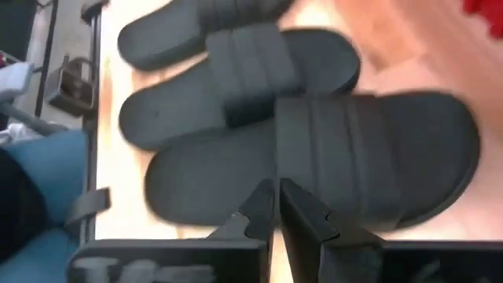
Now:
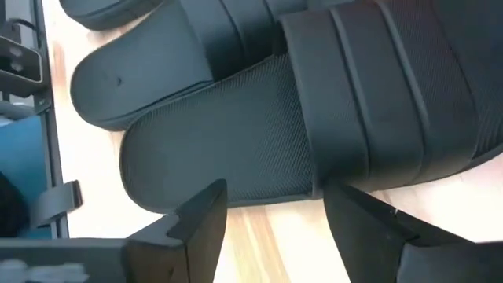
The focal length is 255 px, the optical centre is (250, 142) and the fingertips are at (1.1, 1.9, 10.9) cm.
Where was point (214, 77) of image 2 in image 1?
[226, 125]
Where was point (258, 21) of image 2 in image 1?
[264, 94]
